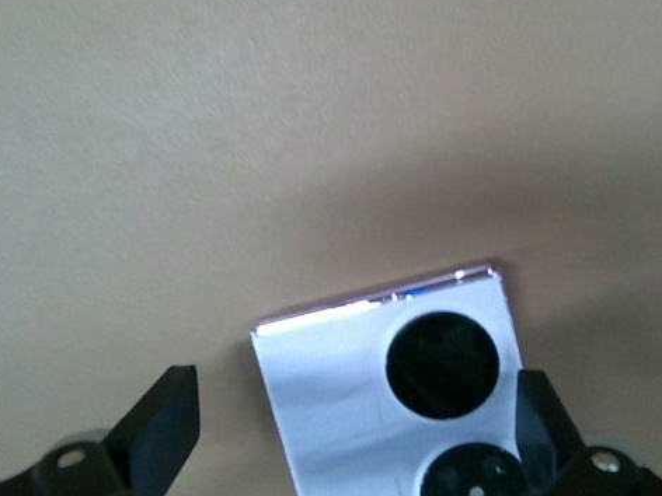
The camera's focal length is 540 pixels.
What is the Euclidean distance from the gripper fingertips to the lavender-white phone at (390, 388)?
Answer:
0.4 inches
